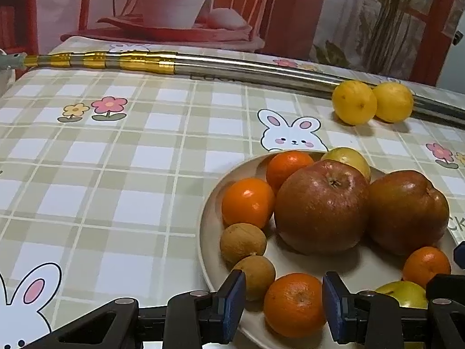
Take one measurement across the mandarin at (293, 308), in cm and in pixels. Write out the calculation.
Real size ~ 3.4 cm
Edge pixels: (290, 273), (296, 339)
Apparent size = sqrt((296 - 290)**2 + (339 - 273)**2) = 66 px
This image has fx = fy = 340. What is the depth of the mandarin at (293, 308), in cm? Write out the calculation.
Depth = focal length * real size / apparent size = 340 * 3.4 / 66 = 17.5 cm
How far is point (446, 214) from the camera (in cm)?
22.3
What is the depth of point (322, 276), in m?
0.220
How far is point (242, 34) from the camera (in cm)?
69.8
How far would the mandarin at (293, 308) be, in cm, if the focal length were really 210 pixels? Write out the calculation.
Depth = focal length * real size / apparent size = 210 * 3.4 / 66 = 10.8 cm
